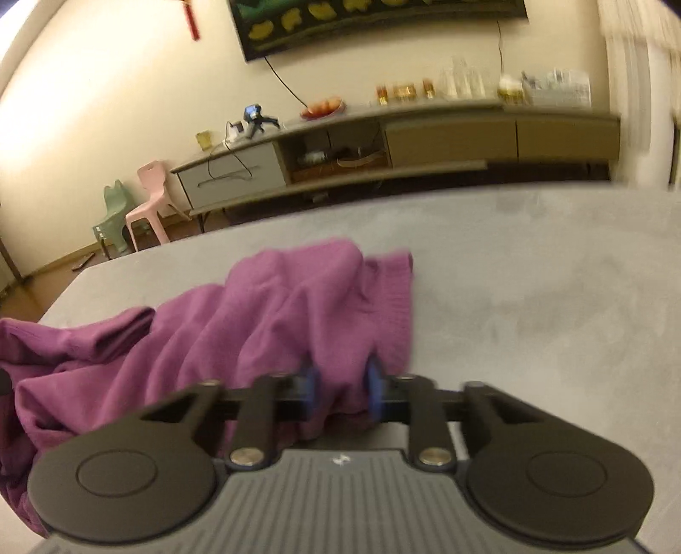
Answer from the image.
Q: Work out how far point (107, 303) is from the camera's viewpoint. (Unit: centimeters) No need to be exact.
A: 43
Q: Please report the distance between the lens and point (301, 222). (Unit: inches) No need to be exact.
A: 18
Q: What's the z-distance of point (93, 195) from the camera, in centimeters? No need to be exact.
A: 196
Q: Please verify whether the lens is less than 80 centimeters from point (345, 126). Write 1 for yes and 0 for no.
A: 0
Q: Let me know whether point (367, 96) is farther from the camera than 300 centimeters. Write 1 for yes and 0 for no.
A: 0
